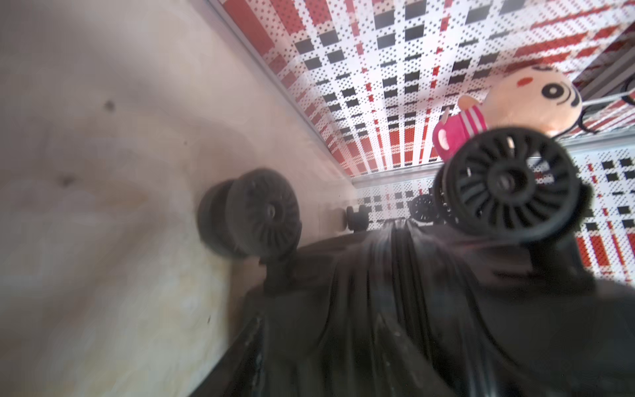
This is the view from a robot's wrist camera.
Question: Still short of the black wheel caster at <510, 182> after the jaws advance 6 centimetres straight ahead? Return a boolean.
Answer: false

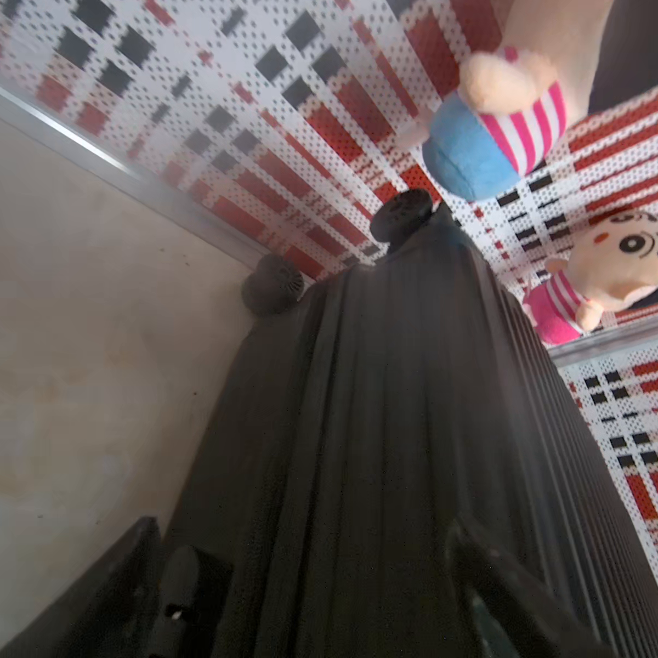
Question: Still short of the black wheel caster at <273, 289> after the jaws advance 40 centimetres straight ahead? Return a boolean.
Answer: false

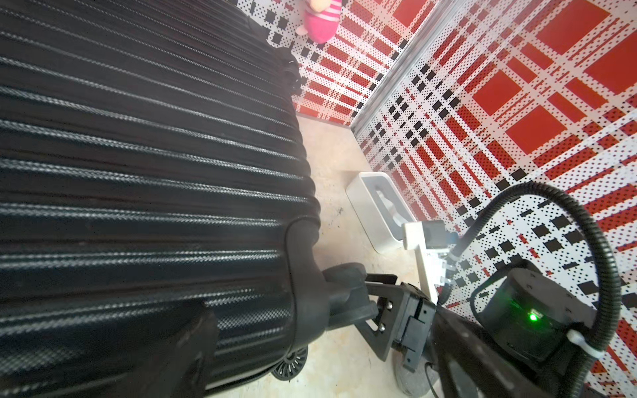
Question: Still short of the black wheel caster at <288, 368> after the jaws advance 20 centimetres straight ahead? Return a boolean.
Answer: false

